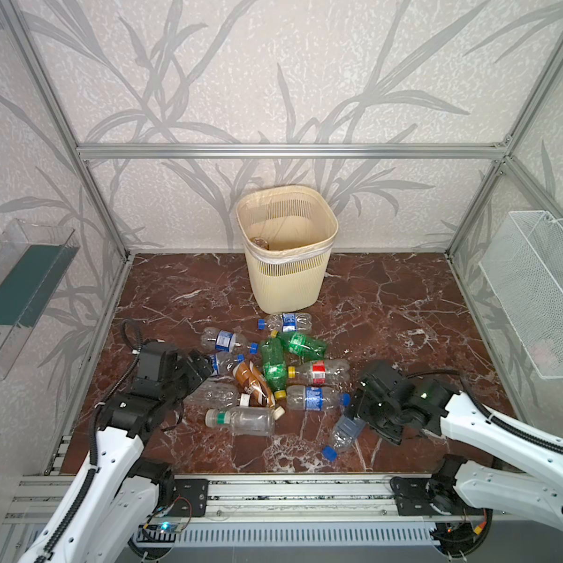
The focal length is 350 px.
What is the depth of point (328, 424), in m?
0.857
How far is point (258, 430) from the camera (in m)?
0.857
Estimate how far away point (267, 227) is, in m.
1.070
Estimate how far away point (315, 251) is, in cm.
85.7
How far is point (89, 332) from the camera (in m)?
1.069
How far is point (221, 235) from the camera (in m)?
1.237
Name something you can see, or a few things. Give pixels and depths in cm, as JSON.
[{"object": "cream ribbed waste bin", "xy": [289, 233], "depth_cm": 110.5}, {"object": "small bottle blue cap", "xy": [282, 322], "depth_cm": 101.0}, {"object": "brown Nescafe coffee bottle", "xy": [248, 372], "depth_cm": 88.3}]
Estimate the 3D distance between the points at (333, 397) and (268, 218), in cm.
54.3
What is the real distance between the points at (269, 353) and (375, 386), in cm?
34.7
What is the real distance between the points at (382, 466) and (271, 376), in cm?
33.0
